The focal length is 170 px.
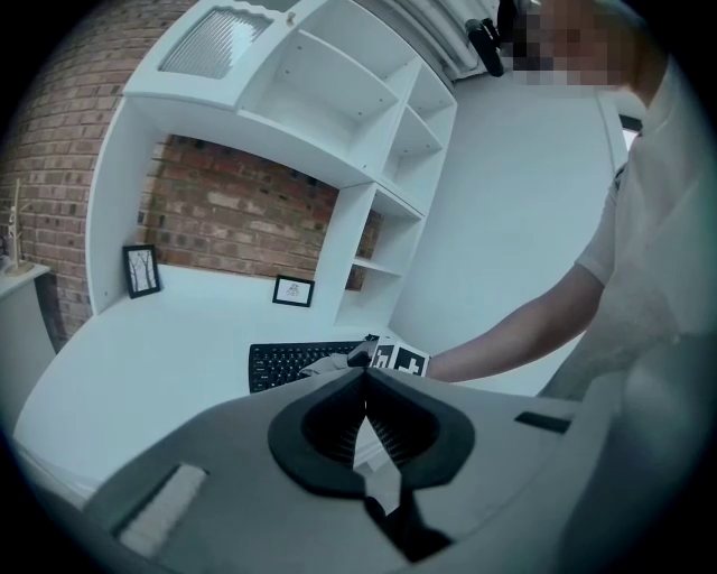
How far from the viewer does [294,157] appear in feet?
1.39

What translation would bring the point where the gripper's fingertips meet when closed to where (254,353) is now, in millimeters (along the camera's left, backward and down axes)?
(240, -206, 95)

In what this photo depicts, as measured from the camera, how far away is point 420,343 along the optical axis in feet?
2.97

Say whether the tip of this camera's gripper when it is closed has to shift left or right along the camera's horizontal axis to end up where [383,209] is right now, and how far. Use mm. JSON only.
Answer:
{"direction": "right", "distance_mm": 81}

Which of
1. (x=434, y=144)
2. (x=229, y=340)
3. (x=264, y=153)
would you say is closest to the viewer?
(x=229, y=340)

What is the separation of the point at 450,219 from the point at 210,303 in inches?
44.79

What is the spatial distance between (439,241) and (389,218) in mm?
321

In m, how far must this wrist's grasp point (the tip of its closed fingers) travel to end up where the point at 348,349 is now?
0.38

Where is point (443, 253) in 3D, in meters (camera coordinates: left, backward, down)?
(-0.435, -0.861, -0.169)

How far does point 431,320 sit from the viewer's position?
876mm

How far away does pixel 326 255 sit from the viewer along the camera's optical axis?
0.65 metres

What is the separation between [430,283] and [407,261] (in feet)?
0.96

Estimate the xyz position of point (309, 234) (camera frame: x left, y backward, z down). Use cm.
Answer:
(23.5, -72.0, -22.4)

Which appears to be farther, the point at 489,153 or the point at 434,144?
the point at 489,153

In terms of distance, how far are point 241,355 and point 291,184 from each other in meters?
0.63

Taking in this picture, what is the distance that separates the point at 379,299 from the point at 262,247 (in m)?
0.56

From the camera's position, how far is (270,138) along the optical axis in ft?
1.06

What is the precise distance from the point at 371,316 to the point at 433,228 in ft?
2.01

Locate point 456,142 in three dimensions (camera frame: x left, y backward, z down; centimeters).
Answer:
(-59.2, -80.3, -90.0)

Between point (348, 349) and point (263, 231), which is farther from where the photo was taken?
point (263, 231)

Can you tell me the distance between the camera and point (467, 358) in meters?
0.24

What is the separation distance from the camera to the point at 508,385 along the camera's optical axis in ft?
1.75

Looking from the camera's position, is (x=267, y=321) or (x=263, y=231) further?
(x=263, y=231)

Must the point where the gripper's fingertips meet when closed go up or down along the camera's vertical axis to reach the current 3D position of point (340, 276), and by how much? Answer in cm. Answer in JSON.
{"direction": "up", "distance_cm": 8.2}

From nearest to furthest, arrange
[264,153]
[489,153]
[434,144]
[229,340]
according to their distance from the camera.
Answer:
[229,340] → [264,153] → [434,144] → [489,153]

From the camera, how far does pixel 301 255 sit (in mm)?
730

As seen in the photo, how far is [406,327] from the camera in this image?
3.233 feet
